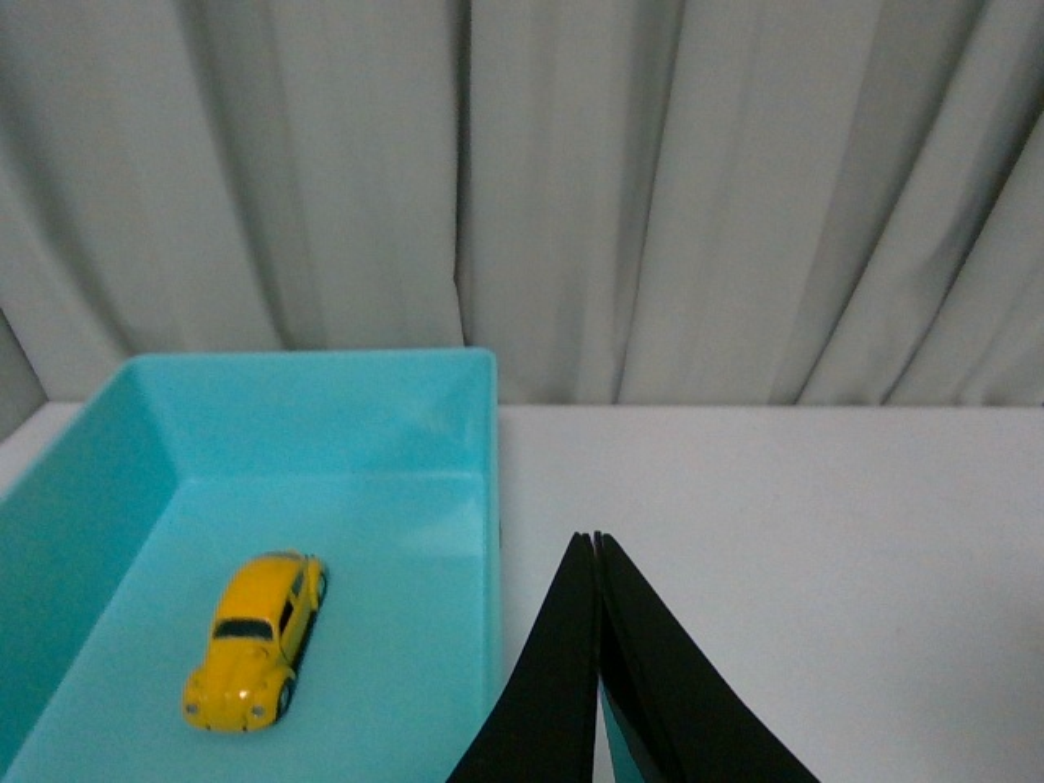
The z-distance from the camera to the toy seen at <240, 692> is 30.4cm.
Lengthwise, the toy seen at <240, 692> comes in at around 9.3cm.
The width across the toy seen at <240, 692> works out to 4.7cm.
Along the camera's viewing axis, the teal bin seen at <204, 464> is 46.9cm out.
